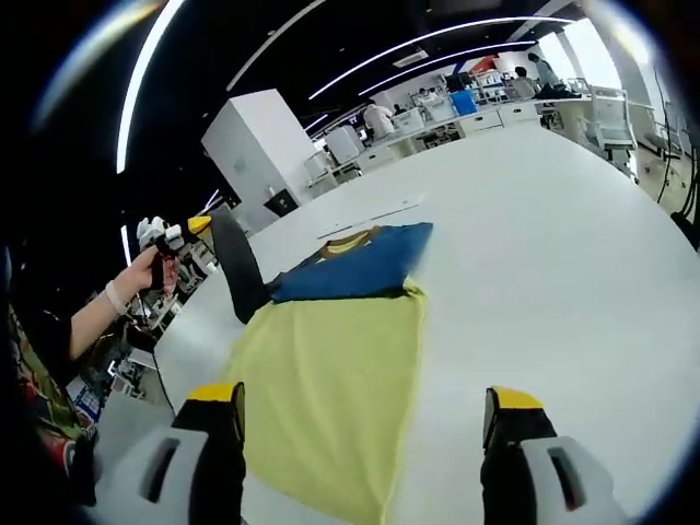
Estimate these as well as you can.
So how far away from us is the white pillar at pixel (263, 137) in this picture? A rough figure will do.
235 cm.
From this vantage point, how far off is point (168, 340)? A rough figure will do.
85 cm.
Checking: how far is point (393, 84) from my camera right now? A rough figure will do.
445 cm.
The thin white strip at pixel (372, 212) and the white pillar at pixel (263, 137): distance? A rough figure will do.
277 cm.
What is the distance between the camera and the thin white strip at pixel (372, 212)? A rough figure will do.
54 cm.
